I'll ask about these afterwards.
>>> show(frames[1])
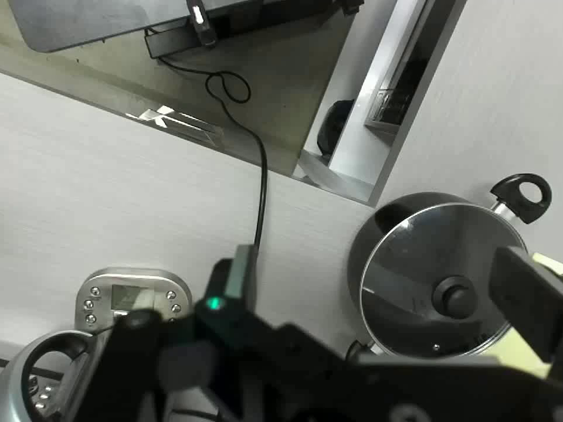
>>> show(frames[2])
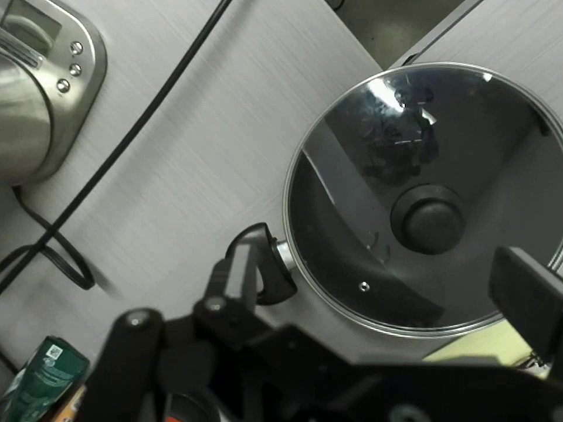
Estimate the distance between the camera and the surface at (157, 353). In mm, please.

97 millimeters

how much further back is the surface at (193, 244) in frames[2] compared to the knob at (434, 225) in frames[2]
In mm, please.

213 millimeters

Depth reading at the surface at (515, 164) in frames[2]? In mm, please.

375 millimeters

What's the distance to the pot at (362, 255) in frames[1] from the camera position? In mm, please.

614 millimeters

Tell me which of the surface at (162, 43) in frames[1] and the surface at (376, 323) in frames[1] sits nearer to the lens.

the surface at (376, 323) in frames[1]

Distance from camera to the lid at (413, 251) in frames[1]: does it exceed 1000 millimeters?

no

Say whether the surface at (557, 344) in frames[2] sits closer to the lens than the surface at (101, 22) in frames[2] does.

yes

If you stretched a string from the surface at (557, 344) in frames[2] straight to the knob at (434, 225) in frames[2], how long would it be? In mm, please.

225 millimeters

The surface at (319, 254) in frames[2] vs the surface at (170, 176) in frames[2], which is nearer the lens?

the surface at (319, 254) in frames[2]

